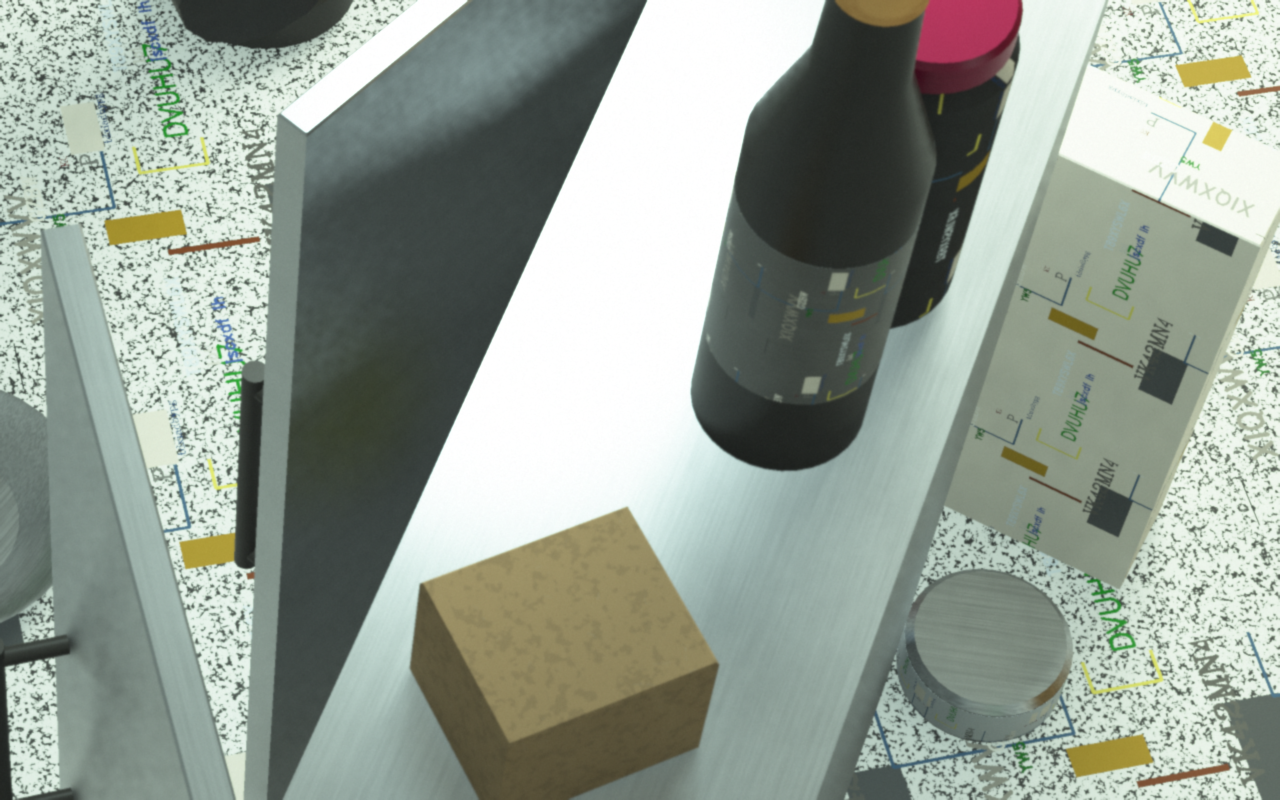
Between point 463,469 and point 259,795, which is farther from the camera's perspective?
point 259,795

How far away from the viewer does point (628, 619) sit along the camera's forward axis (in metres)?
1.166

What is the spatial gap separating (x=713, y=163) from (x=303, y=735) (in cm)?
47.8

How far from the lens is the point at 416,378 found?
155.4cm

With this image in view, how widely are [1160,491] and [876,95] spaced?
0.791m

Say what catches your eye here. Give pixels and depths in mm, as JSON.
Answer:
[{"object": "can", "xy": [984, 655], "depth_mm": 1884}]

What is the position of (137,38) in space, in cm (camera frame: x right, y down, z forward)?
(-27.6, -19.8, 208.8)

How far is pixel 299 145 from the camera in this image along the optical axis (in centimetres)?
133.2

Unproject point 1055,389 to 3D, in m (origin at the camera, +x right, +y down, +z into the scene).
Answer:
(0.203, -0.005, 1.856)

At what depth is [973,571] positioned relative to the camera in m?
1.912

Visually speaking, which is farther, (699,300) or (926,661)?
(926,661)

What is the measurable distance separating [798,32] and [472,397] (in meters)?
0.203

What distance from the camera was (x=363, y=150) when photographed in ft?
4.499

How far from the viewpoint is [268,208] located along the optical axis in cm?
203.3

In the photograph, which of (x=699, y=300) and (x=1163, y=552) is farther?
(x=1163, y=552)

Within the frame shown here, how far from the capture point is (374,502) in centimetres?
160.4

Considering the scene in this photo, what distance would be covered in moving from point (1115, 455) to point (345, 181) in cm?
61.3

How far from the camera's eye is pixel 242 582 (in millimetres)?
1901
